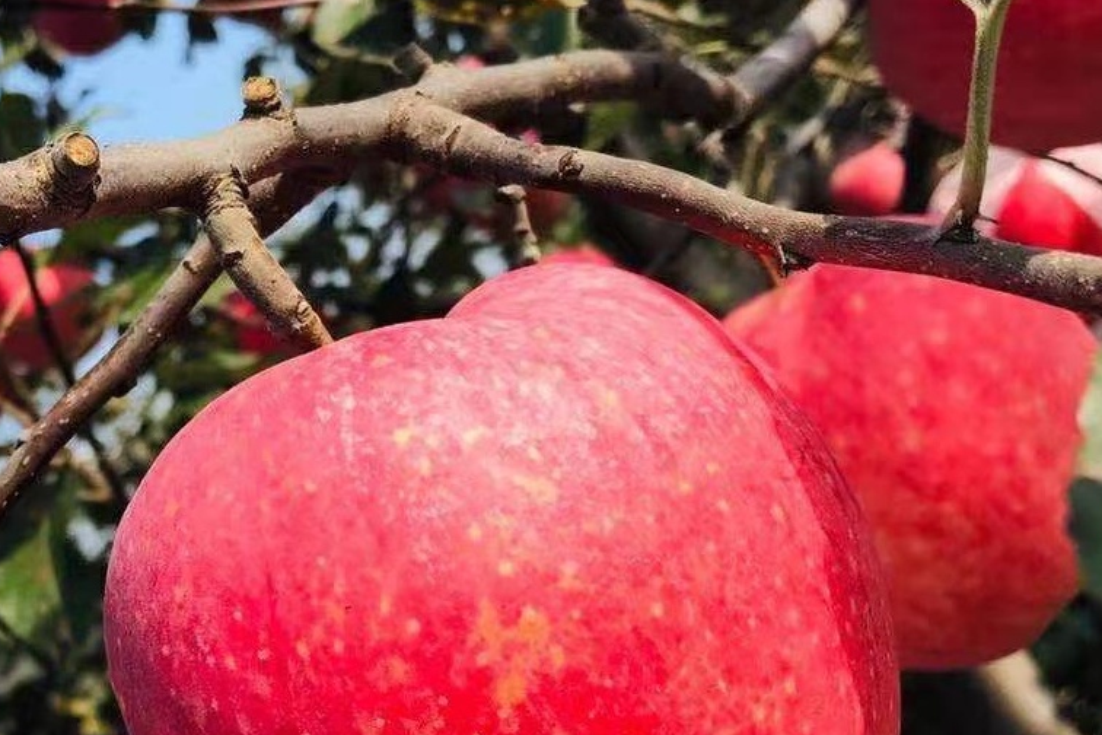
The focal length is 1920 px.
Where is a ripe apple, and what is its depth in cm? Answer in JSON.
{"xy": [942, 442], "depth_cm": 35.8}
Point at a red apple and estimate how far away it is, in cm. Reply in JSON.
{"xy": [1083, 0], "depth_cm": 36.8}
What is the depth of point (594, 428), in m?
0.27
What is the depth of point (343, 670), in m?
0.27
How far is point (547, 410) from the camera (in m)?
0.28
